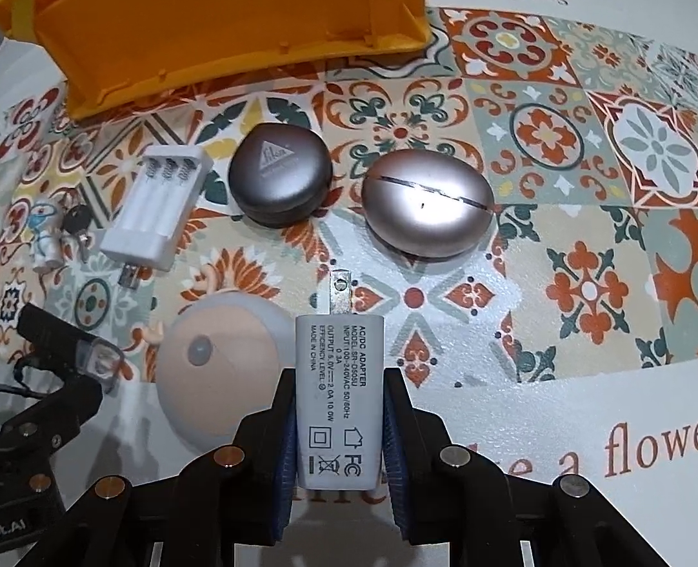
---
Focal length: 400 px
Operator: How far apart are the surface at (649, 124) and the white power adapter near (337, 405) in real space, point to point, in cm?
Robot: 28.9
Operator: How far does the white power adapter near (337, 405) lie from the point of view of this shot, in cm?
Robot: 9.3
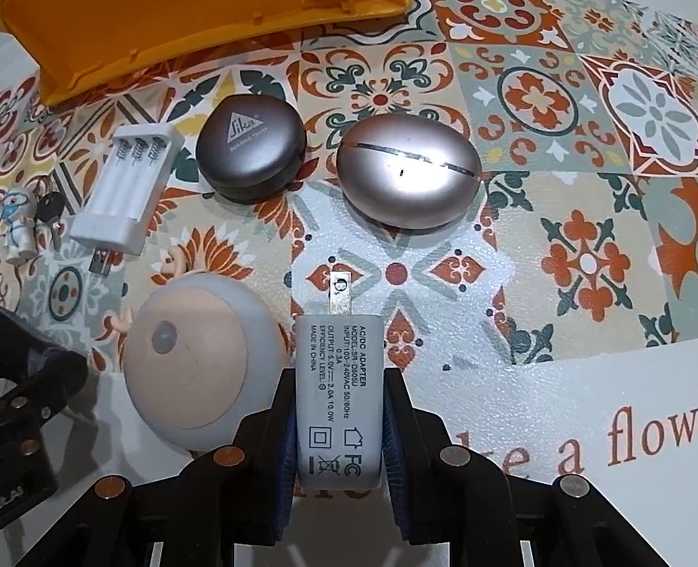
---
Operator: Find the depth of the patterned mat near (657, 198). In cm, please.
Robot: 16.8
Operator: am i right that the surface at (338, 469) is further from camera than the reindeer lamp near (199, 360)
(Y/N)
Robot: N
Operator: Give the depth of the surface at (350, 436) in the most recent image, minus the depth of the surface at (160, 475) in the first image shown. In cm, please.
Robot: -7.5
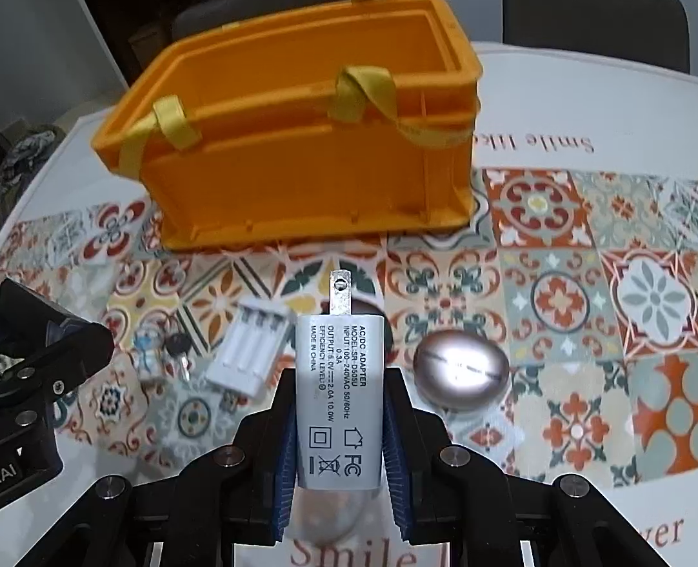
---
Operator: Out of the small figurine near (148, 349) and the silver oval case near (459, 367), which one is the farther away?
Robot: small figurine
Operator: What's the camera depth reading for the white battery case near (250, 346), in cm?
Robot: 29.4
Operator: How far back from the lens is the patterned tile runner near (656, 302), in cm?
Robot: 25.7
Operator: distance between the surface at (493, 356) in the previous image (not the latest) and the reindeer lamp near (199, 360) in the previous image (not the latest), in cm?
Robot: 11.5
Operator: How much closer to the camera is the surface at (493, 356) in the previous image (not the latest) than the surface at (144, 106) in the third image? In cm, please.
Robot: 14.4
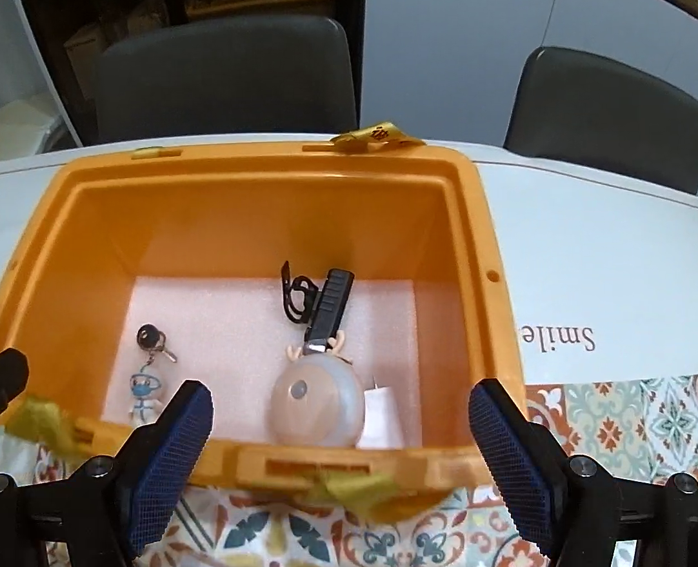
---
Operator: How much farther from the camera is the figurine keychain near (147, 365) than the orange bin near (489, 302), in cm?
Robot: 11.6
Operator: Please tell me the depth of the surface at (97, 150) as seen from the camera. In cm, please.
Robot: 45.6
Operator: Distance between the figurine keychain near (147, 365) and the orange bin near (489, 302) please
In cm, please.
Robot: 26.7
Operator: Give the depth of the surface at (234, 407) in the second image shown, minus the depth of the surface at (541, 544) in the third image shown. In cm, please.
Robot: 7.2
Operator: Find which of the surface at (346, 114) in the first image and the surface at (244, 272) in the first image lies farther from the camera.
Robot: surface at (346, 114) in the first image
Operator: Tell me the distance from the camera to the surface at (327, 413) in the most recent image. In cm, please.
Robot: 23.0
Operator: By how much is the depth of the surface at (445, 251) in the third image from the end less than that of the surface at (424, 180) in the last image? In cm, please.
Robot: 7.1
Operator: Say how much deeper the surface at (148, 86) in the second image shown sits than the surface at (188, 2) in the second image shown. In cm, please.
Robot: 3.9
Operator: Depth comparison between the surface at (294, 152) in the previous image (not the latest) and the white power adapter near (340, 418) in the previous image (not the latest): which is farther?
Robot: surface at (294, 152) in the previous image (not the latest)
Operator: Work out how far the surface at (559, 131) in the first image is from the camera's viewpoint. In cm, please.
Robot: 21.3
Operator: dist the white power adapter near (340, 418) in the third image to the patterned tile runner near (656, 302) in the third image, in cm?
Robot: 30.4
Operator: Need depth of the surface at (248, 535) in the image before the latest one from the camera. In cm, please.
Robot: 6.1
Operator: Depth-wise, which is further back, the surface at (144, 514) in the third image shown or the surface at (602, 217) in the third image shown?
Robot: surface at (602, 217) in the third image shown
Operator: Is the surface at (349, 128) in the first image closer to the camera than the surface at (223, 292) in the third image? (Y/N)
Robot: Y
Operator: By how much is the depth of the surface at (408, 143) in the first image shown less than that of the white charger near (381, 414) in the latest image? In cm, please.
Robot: 4.0
